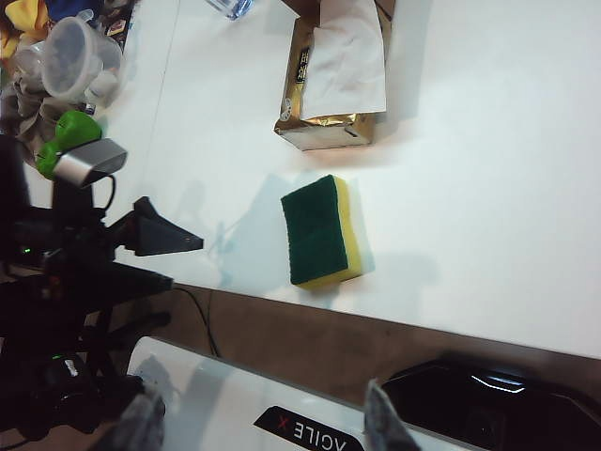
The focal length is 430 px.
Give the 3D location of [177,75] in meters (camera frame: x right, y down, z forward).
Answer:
(-0.219, -0.255, 0.735)

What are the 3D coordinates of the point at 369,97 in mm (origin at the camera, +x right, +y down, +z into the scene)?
(61, -122, 410)

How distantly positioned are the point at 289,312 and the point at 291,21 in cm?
104.8

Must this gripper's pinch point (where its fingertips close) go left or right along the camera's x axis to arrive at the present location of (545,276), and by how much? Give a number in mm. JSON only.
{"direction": "right", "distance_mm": 189}

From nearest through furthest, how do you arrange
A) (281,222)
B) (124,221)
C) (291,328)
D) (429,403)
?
1. (124,221)
2. (281,222)
3. (429,403)
4. (291,328)

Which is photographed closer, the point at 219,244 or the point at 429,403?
the point at 219,244

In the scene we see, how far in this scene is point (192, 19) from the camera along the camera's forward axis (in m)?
0.743

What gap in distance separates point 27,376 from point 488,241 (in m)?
0.526

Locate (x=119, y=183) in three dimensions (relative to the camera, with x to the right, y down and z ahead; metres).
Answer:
(-0.341, -0.074, 0.786)

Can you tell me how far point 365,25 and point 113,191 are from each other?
53.5cm

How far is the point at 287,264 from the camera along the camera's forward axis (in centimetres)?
48.7

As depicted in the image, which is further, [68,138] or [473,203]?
[68,138]

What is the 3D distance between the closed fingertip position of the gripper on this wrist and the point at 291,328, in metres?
1.375

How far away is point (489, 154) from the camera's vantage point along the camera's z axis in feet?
1.211

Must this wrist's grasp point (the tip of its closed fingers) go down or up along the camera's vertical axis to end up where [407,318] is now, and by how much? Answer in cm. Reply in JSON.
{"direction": "down", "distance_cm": 4.7}

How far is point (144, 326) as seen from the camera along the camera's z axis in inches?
75.44

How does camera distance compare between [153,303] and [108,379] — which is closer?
[108,379]

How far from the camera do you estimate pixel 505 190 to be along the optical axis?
0.355 meters

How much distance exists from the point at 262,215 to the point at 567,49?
35.0cm

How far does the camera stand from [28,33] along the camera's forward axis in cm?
106.5

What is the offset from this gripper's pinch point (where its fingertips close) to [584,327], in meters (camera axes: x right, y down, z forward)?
(0.205, 0.035, 0.206)

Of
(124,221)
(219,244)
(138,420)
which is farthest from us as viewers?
(219,244)

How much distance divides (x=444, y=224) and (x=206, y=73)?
47.5 cm

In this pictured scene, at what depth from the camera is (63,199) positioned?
0.379 metres

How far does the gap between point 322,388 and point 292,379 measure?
0.120 meters

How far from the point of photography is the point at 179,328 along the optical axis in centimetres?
180.6

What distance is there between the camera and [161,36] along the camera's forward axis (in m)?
0.804
